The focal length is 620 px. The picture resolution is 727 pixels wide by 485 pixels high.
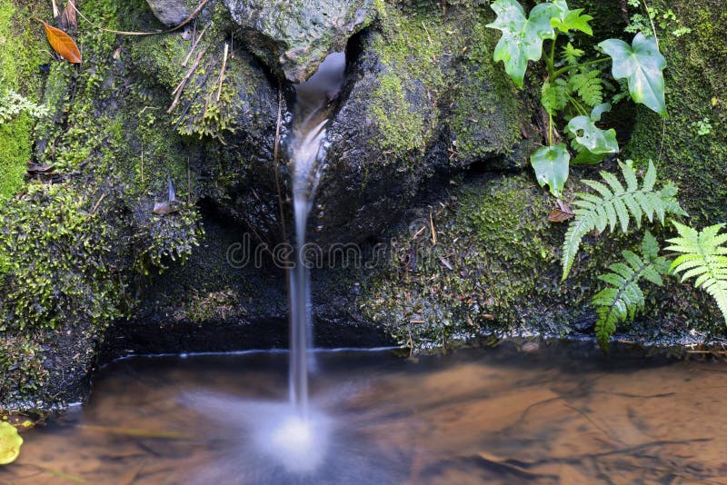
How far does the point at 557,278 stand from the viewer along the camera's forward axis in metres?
3.94

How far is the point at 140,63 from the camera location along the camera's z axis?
3.45 metres

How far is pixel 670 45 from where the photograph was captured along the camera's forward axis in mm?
3801

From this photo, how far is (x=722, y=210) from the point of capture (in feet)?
12.5

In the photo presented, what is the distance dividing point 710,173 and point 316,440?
2.84 metres

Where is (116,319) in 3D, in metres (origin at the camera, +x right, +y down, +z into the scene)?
(-1.44, 0.45, 3.62)

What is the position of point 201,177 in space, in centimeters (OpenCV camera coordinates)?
(-91, -36, 349)

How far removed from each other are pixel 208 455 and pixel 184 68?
6.55 ft

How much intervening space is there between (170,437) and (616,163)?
3.11 metres

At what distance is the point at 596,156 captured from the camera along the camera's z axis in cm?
386

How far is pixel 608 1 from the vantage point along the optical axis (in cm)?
388

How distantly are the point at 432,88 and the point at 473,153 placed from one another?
1.66 feet

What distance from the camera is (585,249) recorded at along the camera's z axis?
386 cm

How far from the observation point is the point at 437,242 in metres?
3.95

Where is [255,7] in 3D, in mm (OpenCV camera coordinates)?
(-543, -1184, 3133)

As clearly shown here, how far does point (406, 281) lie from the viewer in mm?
3934

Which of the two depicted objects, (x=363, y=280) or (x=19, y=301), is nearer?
(x=19, y=301)

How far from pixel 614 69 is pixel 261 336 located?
2649mm

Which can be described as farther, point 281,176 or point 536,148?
point 536,148

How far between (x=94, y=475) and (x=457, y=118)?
274cm
